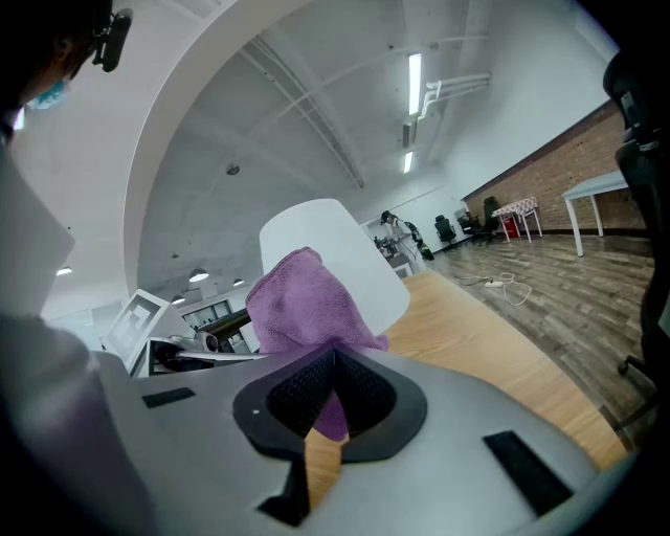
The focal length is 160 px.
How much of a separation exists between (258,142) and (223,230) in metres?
3.431

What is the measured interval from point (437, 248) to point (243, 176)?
637.5 cm

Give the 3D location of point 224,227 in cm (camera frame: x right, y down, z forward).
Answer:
(-361.7, -128.2, 455.8)

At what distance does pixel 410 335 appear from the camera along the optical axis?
43.1cm

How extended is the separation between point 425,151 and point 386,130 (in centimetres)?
183.9

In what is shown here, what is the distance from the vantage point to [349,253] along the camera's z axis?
0.592ft

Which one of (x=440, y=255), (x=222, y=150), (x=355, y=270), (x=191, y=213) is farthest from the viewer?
(x=440, y=255)

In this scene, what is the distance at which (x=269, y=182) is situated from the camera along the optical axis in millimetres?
3645

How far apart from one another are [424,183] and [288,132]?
497.6 centimetres

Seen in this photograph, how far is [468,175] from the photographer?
132.49 inches

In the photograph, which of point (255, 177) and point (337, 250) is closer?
point (337, 250)

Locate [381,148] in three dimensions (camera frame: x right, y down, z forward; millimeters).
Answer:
(1361, -3364, 3777)

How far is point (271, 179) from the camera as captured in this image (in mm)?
3559

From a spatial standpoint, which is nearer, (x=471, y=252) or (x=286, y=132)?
(x=286, y=132)

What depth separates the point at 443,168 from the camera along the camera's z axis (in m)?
4.448

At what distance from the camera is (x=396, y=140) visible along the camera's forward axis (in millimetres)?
3566

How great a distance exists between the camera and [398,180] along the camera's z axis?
5351 millimetres

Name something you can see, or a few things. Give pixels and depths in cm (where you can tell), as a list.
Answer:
- shade (341, 255): 17.7 cm
- cloth (302, 298)
